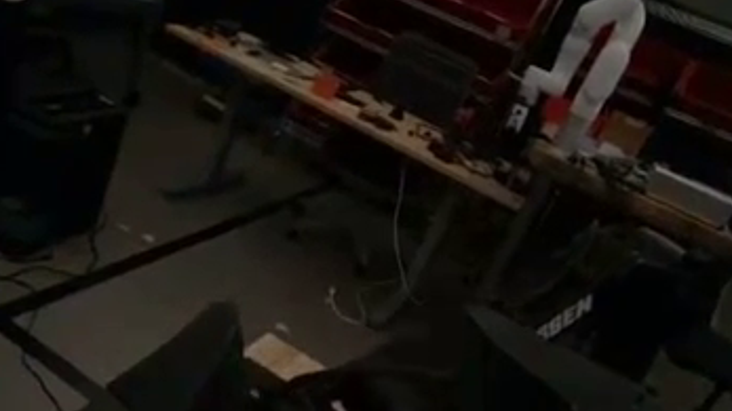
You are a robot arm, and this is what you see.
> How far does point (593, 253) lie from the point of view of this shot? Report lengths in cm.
That's 50.2 cm.
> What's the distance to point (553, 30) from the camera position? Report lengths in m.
Somewhere near 4.178 m.
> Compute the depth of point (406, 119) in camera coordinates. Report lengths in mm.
3419 mm from the camera.
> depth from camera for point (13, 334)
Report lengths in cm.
That's 199.1 cm.
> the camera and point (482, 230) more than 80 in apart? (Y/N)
Y
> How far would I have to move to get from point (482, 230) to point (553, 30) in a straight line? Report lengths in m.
The distance is about 1.446 m.
